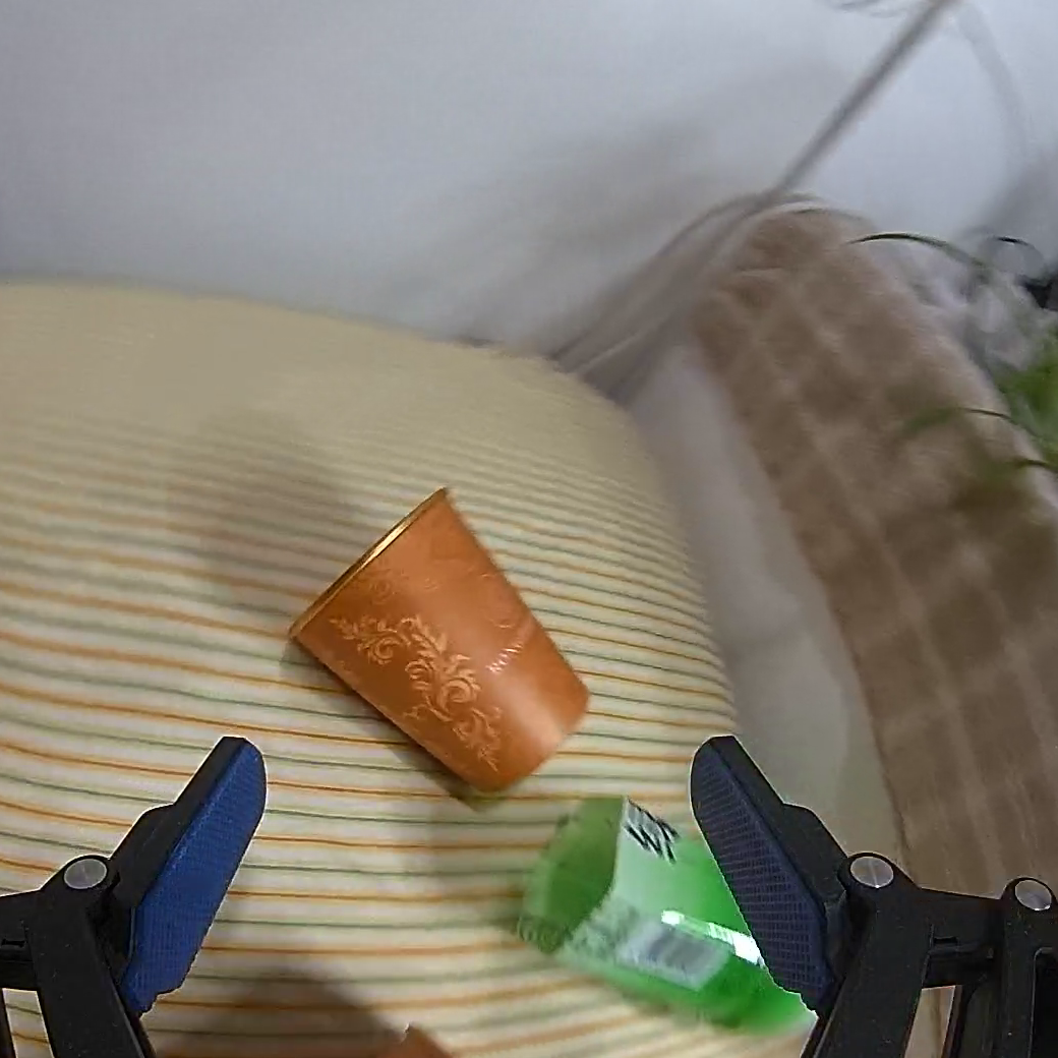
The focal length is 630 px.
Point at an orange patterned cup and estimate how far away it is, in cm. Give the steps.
Pixel: (419, 626)
Endpoints: (388, 717), (520, 597)
Size in pixels = sqrt((520 - 388)^2 + (717 - 597)^2) = 178 px
True size ≈ 5.7 cm
Distance from the camera = focal length * true size / size in pixels = 630 * 5.7 / 178 = 20.2 cm
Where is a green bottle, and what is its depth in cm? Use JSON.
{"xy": [629, 896], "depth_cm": 16.4}
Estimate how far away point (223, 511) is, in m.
0.23
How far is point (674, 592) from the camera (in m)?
0.34
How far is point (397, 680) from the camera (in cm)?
18.8
